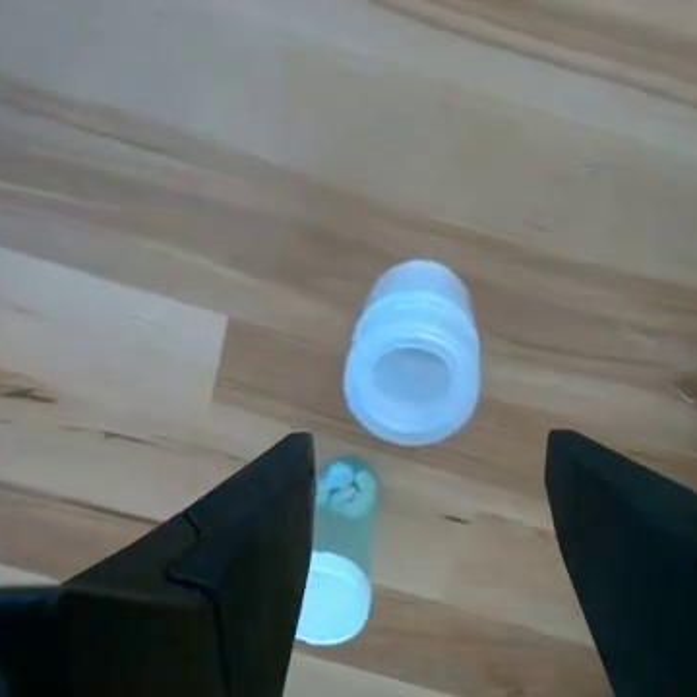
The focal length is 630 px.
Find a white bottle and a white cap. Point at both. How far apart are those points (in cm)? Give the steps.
White bottle: at (413, 359), depth ≈ 14.6 cm
White cap: at (335, 610), depth ≈ 16.9 cm
Difference across the image ≈ 7.1 cm
Depth difference = 16.9 − 14.6 = 2.3 cm
Straight-line distance = √(difference across the image² + depth difference²) = √(7.1² + 2.3²) = 7.5 cm
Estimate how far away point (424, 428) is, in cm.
15.1
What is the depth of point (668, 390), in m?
0.206
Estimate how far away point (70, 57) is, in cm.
18.5
